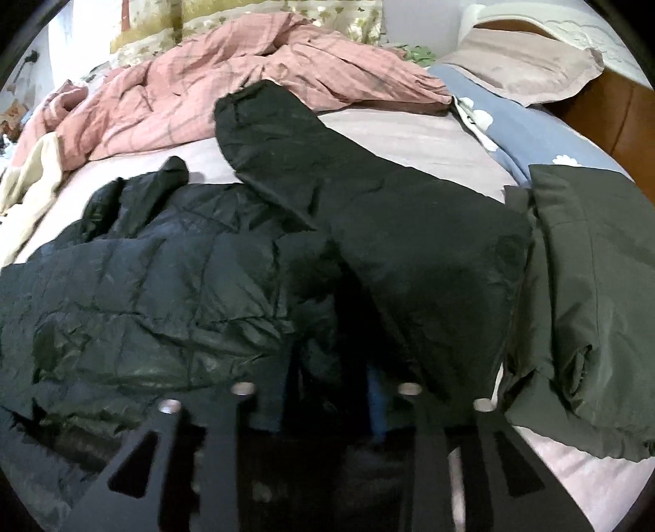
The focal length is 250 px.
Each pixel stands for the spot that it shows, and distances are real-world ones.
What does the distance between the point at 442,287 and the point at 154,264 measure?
18.9 centimetres

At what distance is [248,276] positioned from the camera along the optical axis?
141 millimetres

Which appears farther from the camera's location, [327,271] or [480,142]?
[480,142]

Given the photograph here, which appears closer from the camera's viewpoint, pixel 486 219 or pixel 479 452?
pixel 479 452

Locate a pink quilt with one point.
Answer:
(246, 66)

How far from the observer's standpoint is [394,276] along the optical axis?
133mm

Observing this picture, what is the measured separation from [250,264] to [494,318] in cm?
14.6

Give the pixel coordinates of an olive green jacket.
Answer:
[594, 287]

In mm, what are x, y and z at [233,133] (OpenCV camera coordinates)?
(-98, -154, 223)

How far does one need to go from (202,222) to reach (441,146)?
0.325 m

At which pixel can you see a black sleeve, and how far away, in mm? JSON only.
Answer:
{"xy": [328, 172], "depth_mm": 188}

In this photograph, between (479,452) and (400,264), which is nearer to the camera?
(479,452)

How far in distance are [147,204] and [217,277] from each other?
12.8cm

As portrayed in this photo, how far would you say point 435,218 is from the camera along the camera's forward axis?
14.7 centimetres

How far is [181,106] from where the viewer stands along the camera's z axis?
12.27 inches

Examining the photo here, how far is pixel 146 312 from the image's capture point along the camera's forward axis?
13.2 centimetres

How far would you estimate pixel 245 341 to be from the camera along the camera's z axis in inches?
5.03

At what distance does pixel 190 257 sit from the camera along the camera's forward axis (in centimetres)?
15.3

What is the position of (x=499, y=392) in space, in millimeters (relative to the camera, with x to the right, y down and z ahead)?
(114, 75, 124)

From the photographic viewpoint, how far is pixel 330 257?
0.149 meters
